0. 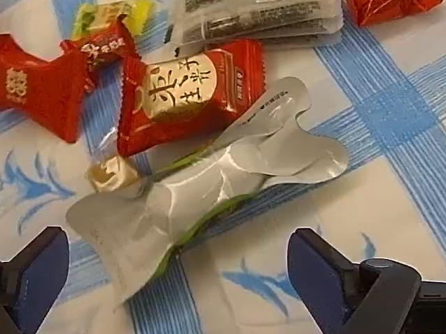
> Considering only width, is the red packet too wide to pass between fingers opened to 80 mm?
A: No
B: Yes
A
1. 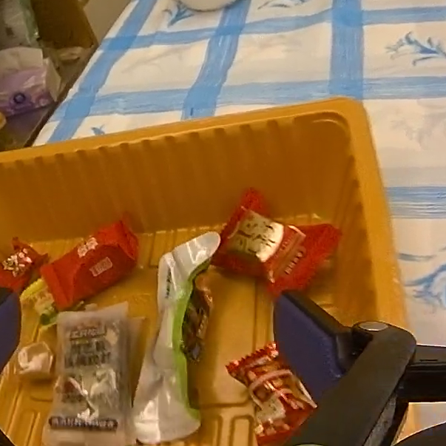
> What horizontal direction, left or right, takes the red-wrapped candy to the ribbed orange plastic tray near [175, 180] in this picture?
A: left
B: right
B
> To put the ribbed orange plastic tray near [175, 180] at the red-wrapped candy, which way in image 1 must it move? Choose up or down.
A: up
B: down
B
